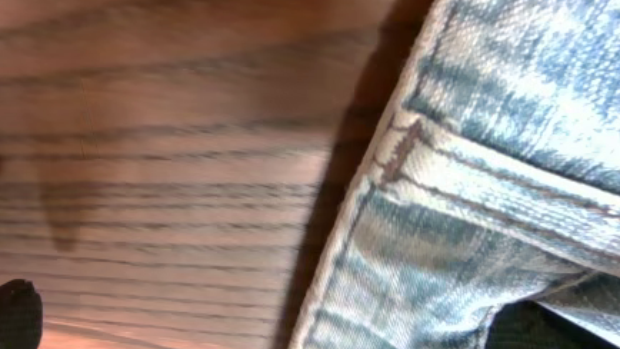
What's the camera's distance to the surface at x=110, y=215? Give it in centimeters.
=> Maybe 9.8 cm.
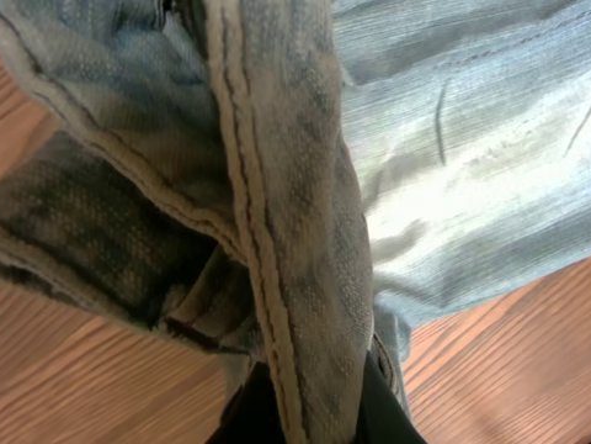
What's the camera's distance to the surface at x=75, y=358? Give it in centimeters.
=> Maybe 28.0 cm.
